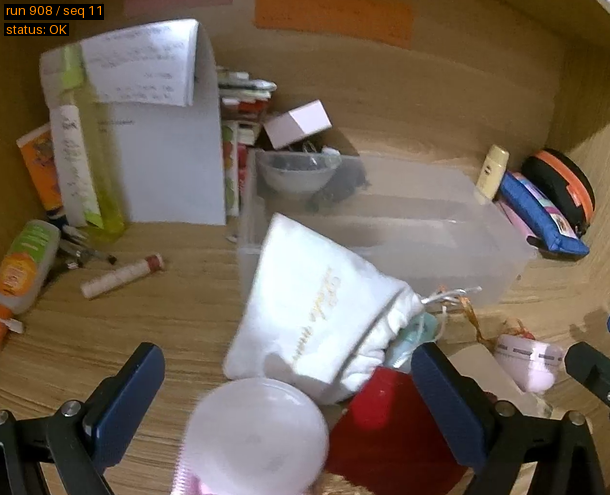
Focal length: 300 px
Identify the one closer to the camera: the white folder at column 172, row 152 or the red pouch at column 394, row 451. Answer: red pouch
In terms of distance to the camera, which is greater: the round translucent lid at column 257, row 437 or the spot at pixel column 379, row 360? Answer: spot at pixel column 379, row 360
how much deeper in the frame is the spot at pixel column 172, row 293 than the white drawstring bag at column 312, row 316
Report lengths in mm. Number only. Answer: 78
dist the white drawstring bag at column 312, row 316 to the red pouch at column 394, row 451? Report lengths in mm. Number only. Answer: 84
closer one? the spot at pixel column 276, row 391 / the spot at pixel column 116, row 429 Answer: spot at pixel column 116, row 429
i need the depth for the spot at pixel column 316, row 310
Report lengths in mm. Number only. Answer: 157
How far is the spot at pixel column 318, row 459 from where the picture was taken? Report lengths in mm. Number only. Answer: 108
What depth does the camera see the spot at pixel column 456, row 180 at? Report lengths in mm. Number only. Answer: 329
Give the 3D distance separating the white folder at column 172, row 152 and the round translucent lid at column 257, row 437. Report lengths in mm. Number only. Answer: 259
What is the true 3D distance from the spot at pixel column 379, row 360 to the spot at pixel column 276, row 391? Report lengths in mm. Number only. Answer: 68
